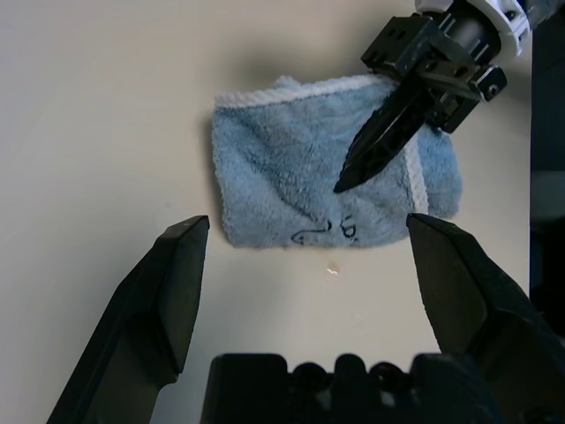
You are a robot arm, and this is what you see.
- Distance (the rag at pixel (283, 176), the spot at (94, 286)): 5.2 inches.
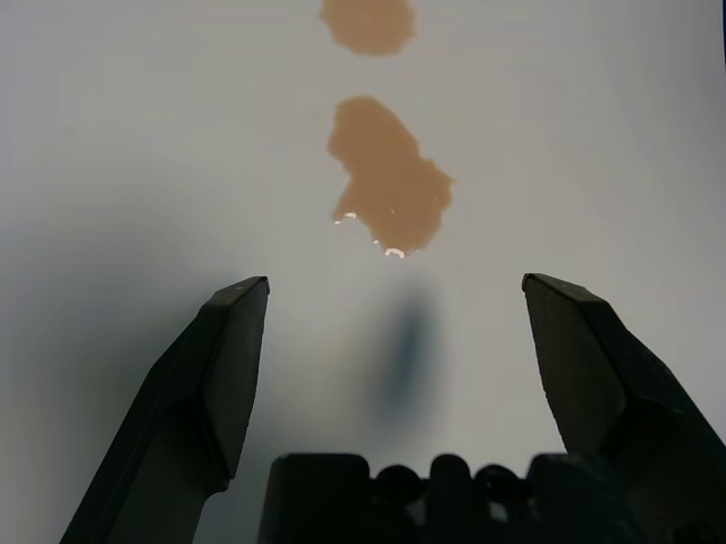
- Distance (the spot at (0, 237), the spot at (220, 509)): 4.0 inches.
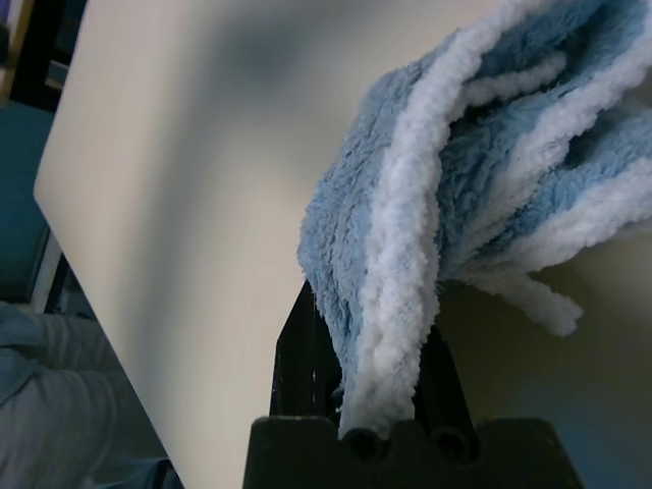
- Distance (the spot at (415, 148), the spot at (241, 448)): 7.8 inches.
